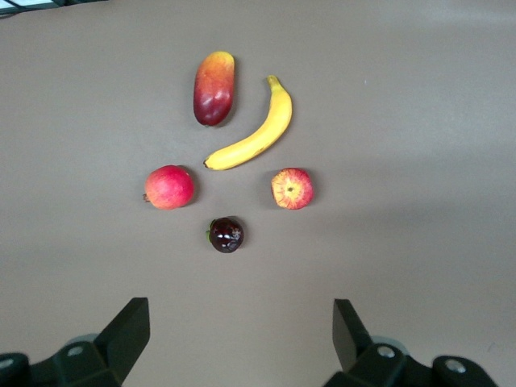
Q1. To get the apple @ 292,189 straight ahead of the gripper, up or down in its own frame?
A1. up

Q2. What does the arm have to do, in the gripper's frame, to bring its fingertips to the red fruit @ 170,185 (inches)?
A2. left: 5.4 inches, up: 2.0 inches, forward: 13.8 inches

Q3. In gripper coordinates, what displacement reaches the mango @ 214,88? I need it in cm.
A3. left: 6.4 centimeters, up: 20.4 centimeters, forward: 34.8 centimeters

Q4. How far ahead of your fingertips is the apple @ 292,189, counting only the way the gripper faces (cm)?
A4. 33.5 centimeters

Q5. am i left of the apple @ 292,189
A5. yes

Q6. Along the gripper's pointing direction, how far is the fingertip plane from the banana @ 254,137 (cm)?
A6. 36.3 centimeters

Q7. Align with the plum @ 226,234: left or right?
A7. left

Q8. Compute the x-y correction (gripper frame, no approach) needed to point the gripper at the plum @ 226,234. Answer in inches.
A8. left: 1.8 inches, down: 1.3 inches

